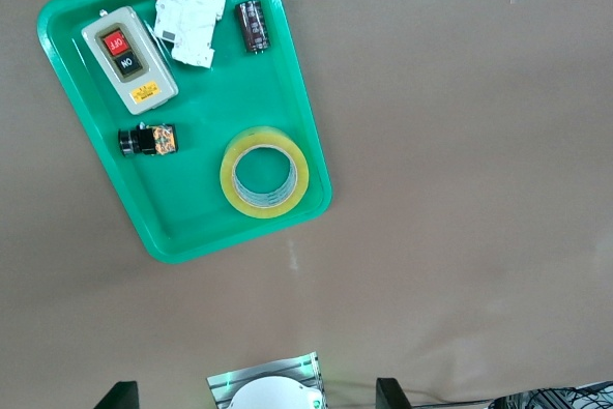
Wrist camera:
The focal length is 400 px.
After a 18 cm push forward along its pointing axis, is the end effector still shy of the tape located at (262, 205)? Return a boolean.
true
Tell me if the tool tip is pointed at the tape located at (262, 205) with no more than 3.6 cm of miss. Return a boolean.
false
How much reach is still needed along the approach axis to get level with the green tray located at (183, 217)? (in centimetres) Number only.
39.6
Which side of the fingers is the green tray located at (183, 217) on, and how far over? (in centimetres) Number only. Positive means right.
-13.0
